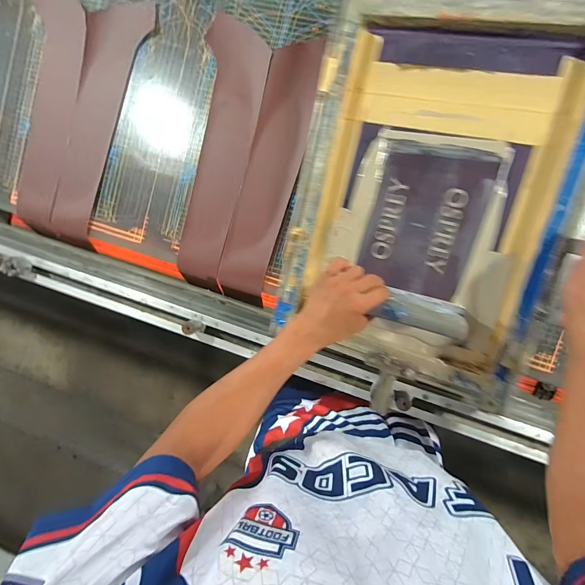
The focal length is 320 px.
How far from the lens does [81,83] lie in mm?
691

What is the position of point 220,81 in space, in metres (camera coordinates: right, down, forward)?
(-0.131, -0.399, 0.610)

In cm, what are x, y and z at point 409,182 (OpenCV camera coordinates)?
(18.3, -17.1, 47.8)

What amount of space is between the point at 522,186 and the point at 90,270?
777 millimetres

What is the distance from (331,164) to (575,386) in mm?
441

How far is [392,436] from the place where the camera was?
51.2 cm

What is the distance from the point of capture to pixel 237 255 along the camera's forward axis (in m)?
0.62

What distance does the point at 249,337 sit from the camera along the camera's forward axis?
578 millimetres

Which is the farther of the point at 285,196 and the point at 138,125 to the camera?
the point at 138,125

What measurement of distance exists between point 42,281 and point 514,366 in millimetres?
871

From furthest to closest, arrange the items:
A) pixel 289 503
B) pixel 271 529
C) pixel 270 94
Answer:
pixel 270 94, pixel 289 503, pixel 271 529

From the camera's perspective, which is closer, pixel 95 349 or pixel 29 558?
pixel 29 558

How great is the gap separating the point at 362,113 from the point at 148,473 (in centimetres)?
54.1

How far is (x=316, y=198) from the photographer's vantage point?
0.52 metres

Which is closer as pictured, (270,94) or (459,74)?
(459,74)

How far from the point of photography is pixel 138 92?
0.65m

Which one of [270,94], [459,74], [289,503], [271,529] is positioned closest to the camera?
[271,529]

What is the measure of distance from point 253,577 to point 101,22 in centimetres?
93.0

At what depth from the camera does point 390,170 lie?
0.49m

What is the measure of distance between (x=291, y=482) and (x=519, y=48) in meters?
0.61

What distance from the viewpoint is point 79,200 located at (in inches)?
27.71

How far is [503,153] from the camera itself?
422 mm

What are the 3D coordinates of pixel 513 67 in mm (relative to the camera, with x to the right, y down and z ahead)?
(309, -315, 414)
